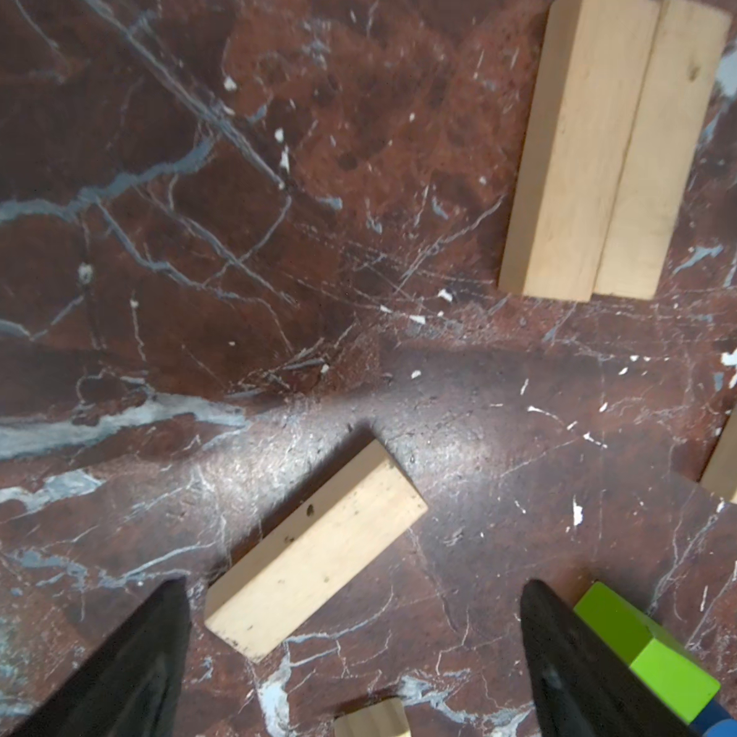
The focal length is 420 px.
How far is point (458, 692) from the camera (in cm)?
18.8
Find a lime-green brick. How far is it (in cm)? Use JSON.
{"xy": [627, 629], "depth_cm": 17.1}
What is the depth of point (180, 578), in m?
0.14
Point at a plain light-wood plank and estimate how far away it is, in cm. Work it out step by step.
Pixel: (367, 503)
Edge pixels: (221, 637), (401, 473)
Size in the image = sqrt((401 - 221)**2 + (637 - 473)**2) = 244 px
Real size ~ 7.6 cm
Depth = focal length * real size / size in the image = 420 * 7.6 / 244 = 13.1 cm
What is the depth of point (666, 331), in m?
0.16
